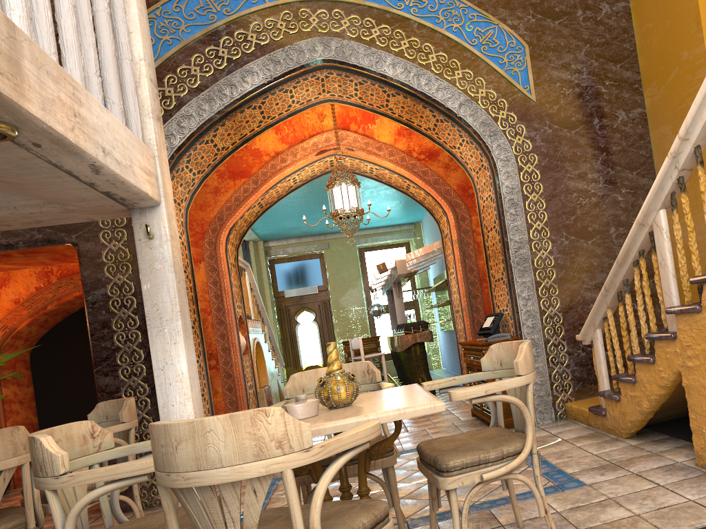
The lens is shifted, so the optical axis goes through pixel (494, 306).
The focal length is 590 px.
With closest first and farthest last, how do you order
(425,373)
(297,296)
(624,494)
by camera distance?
(624,494) < (425,373) < (297,296)

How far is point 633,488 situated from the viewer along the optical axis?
4058 mm

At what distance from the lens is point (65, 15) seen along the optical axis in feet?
10.00

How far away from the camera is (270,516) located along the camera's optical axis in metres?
2.44

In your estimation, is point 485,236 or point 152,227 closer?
point 152,227

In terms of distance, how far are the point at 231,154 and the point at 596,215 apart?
4.54m

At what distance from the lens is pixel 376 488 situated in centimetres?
514

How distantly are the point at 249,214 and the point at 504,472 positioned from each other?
8.22m

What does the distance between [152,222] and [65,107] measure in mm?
1385

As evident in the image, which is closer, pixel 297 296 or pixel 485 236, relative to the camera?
pixel 485 236

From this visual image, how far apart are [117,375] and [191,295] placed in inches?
50.2

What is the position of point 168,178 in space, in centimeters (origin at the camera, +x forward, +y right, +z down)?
(425, -238, -93)

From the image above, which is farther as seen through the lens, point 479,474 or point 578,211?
point 578,211

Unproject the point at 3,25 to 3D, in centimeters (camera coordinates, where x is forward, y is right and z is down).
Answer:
(229, -194, -110)

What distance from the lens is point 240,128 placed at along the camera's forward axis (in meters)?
6.79

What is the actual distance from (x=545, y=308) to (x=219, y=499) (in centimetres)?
458

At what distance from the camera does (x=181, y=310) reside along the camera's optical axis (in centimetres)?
409

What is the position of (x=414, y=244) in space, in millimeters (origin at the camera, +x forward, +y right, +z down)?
(17582, -2424, -1848)

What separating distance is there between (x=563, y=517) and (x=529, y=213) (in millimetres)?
4019

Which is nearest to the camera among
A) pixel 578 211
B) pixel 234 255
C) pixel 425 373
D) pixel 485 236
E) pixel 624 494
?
pixel 624 494

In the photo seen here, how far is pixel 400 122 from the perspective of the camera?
766cm

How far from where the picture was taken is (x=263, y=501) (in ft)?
6.31

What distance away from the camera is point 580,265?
7039 millimetres
